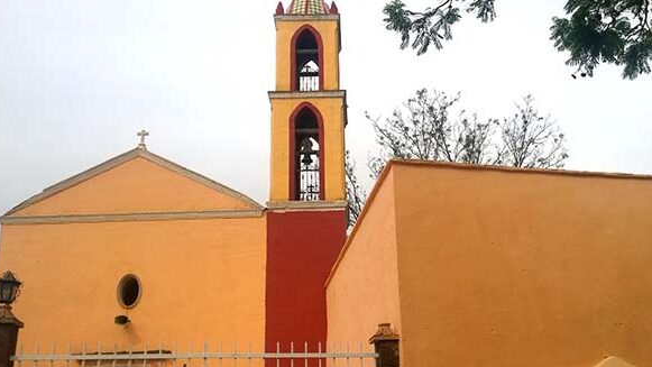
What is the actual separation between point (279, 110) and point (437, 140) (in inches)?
237

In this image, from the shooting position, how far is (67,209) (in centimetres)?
1119

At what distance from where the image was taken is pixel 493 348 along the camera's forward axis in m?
4.61

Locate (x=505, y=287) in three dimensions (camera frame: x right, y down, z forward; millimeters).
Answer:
(1476, 859, 4817)

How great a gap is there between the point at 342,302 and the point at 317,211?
2.91m

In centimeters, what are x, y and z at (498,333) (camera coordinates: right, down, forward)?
(138, 120, 465)

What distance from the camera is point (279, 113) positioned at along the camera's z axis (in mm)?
11842

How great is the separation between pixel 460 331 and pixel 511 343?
42 cm

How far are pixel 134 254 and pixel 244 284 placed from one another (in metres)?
2.04

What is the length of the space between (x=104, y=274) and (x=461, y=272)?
7680mm

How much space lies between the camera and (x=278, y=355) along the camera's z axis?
4.84 m

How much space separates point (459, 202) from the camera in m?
5.06

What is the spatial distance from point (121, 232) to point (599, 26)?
8.73m

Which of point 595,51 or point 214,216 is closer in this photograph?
point 595,51

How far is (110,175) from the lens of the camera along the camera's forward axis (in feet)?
37.5

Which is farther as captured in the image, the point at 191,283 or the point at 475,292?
the point at 191,283

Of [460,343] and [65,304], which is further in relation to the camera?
[65,304]

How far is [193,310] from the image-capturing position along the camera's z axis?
10306 mm

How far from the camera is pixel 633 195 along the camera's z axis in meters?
5.31

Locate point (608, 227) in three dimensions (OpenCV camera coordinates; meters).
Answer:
(2.50, 0.39, 5.16)

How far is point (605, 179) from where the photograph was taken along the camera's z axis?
535 centimetres
